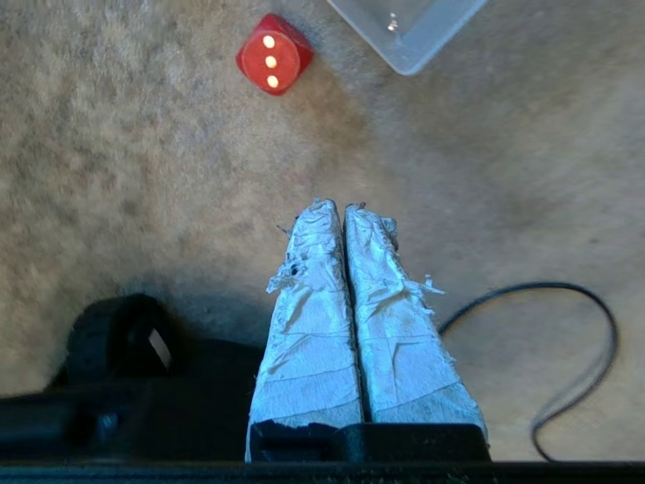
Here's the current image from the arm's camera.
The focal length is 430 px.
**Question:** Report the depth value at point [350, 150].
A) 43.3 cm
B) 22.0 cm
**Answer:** A) 43.3 cm

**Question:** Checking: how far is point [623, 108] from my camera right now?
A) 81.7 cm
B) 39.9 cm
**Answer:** B) 39.9 cm

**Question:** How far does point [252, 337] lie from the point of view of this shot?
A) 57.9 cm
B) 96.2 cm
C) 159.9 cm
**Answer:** A) 57.9 cm

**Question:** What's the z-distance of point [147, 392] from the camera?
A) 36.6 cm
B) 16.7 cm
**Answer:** A) 36.6 cm

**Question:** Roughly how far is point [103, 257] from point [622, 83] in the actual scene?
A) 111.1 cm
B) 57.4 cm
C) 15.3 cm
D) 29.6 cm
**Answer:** B) 57.4 cm

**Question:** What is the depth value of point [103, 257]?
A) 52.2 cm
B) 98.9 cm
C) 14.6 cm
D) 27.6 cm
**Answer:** A) 52.2 cm

